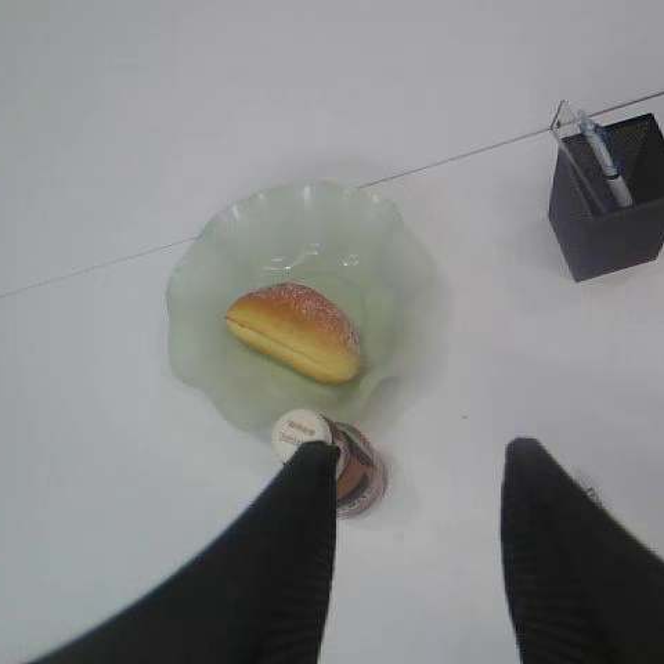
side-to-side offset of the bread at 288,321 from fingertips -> 9 cm left
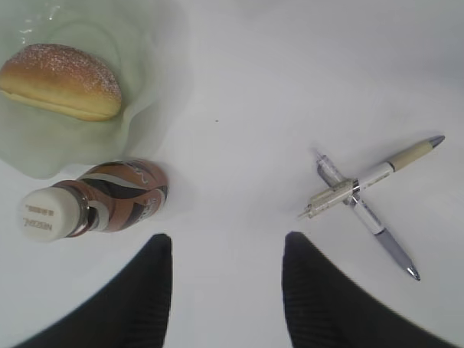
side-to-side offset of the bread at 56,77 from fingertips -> 14 cm left
